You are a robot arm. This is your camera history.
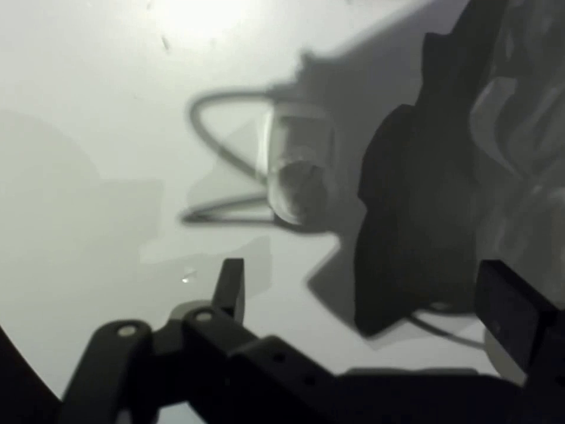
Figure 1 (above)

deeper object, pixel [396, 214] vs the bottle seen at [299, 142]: pixel [396, 214]
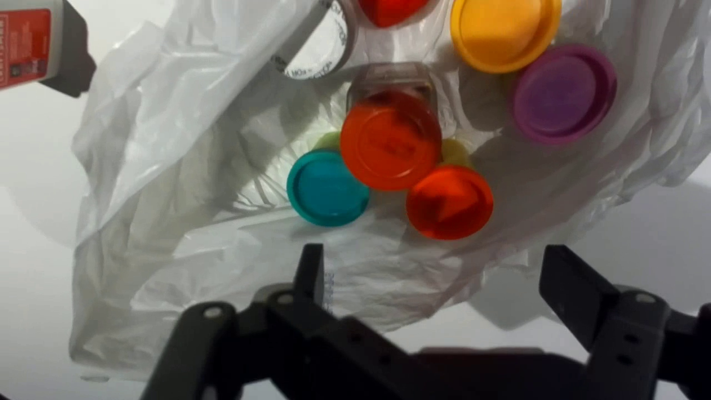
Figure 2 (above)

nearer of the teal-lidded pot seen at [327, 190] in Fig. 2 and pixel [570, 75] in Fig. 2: pixel [570, 75] in Fig. 2
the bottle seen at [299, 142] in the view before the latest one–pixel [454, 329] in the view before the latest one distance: 24.5 cm
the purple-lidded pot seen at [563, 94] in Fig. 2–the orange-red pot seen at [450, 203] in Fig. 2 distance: 8.4 cm
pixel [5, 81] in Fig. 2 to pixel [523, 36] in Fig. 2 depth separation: 4.0 cm
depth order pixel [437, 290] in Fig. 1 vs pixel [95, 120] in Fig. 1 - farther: pixel [437, 290] in Fig. 1
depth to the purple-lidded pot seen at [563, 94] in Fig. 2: 21.3 cm
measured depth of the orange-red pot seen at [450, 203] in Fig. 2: 24.4 cm
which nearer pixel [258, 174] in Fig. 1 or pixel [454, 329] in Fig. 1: pixel [258, 174] in Fig. 1
